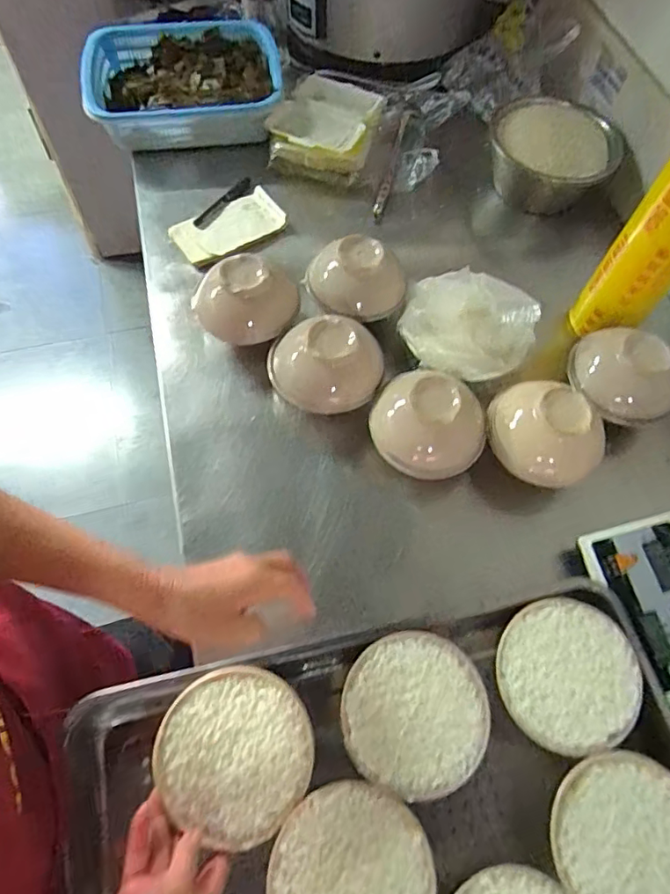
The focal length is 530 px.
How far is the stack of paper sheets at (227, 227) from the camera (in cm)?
84.9
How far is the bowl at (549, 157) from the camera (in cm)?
89.0
